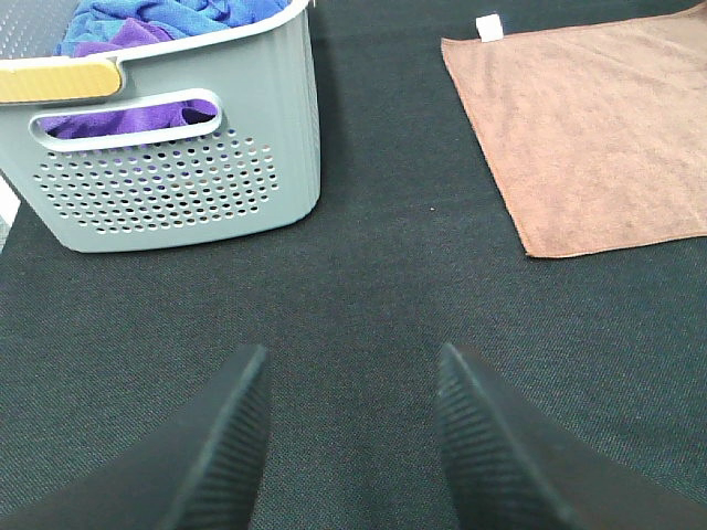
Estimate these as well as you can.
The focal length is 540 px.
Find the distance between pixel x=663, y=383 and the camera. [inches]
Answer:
Looks like 14.6 inches.
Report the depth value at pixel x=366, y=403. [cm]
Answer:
37.3 centimetres.
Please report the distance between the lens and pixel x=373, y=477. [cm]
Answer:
It's roughly 34.2 centimetres from the lens.
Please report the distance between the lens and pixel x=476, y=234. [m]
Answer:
I'd say 0.463 metres.
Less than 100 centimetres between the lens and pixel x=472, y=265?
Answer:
yep
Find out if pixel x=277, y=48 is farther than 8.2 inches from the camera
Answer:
yep
